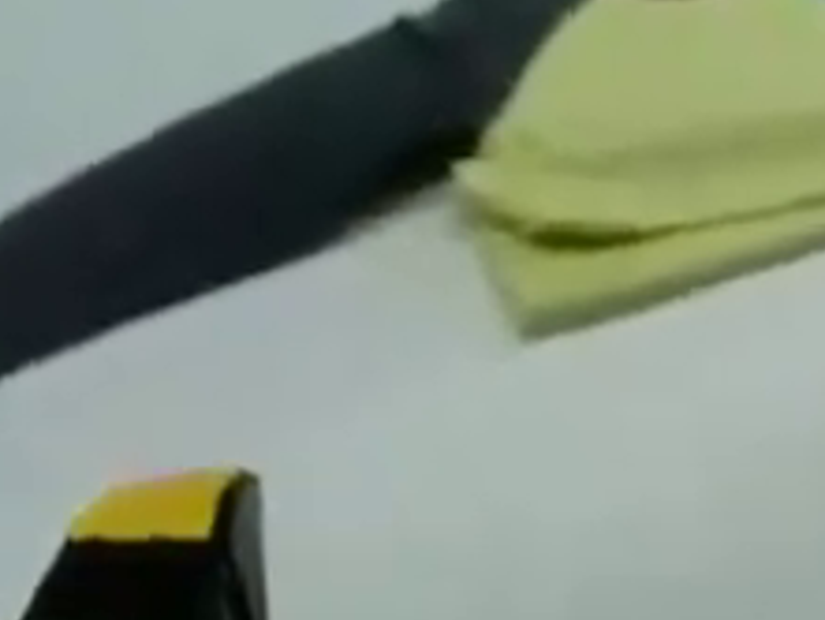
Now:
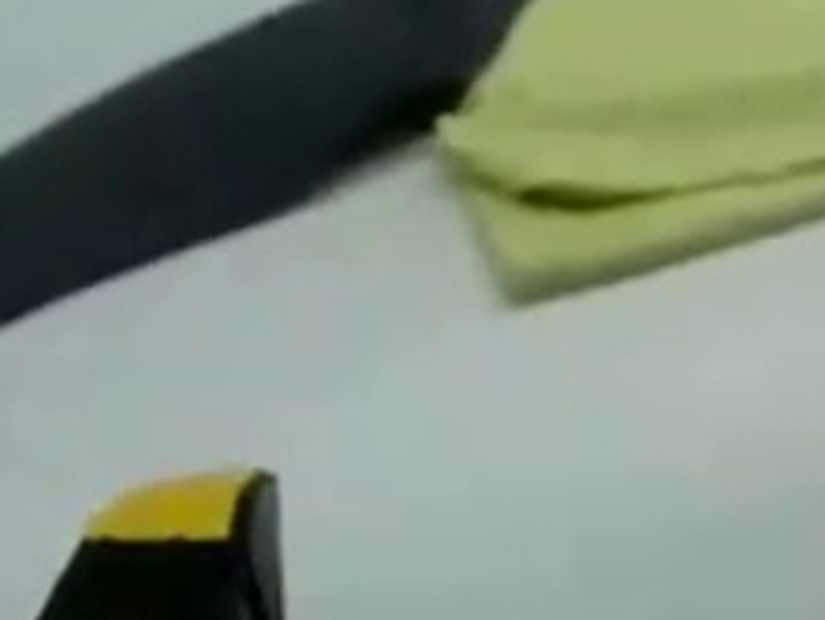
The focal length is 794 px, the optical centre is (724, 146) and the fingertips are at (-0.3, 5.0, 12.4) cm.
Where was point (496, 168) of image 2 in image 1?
[511, 210]
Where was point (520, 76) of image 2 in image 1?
[532, 123]
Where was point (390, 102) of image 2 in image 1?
[406, 150]
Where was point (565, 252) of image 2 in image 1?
[575, 288]
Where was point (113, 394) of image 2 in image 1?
[143, 422]
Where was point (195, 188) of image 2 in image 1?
[222, 232]
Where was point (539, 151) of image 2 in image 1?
[551, 193]
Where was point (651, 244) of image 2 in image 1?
[657, 278]
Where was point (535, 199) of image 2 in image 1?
[548, 239]
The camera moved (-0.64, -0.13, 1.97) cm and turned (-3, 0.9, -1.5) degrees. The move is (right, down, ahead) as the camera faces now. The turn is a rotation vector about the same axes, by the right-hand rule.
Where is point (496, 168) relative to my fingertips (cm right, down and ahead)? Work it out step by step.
Same point in image 1: (511, 210)
Lens distortion: small
Corrected for the turn = (511, 210) rotated by (3, -0.9, 1.5) degrees = (497, 163)
Shift in y = 163 − 168 = -5 px, too small to triangulate
Depth ≈ 30.9 cm
Right of the camera ≈ -9.1 cm
Down from the camera ≈ 0.9 cm
From the fingertips = (right, down, depth) − fingertips = (-9.1, 0.9, 30.9) − (-0.3, 5.0, 12.4) = (-8.8, -4.1, 18.5) cm
Between the fingers? no
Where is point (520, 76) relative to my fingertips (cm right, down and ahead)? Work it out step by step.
Same point in image 1: (532, 123)
Lens distortion: small
Corrected for the turn = (532, 123) rotated by (3, -0.9, 1.5) degrees = (519, 76)
Shift in x = 519 − 520 = -1 px, too small to triangulate
Depth ≈ 35.8 cm
Right of the camera ≈ -9.4 cm
Down from the camera ≈ -3.2 cm
From the fingertips = (right, down, depth) − fingertips = (-9.4, -3.2, 35.8) − (-0.3, 5.0, 12.4) = (-9.1, -8.2, 23.4) cm
Between the fingers? no
